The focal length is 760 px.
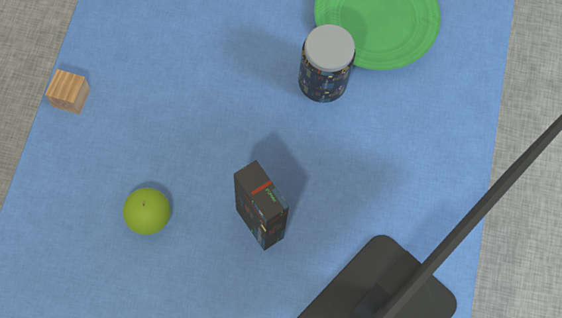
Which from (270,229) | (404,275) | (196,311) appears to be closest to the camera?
(404,275)

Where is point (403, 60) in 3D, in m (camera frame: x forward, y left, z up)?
(1.294, -0.209, 0.168)

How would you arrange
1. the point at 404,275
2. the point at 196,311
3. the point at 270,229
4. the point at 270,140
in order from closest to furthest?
the point at 404,275, the point at 270,229, the point at 196,311, the point at 270,140

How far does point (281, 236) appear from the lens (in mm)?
1180

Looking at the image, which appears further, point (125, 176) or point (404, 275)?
point (125, 176)

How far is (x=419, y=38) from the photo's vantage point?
131.7 centimetres

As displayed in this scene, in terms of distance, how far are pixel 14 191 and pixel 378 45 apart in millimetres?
653

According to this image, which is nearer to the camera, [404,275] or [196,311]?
[404,275]

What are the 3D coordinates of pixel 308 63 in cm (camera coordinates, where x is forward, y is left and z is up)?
(118.0, -4.3, 14.9)

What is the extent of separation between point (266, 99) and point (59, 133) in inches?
13.61

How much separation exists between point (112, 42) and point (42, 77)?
1036mm

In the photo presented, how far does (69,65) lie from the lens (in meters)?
1.286

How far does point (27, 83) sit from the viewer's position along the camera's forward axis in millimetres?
2243

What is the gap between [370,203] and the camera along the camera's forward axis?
1.225 meters

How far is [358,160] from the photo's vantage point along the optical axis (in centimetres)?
124.8

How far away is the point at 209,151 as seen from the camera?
1.244m

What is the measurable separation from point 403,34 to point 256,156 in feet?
1.124

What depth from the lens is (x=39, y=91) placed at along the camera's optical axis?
2.236 meters

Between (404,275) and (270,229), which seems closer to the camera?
(404,275)

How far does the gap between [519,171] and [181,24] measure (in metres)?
0.740

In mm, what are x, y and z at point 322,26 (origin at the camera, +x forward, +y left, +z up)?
(1183, -65, 207)

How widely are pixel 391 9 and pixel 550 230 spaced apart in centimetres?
109.4

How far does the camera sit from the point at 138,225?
114.1cm
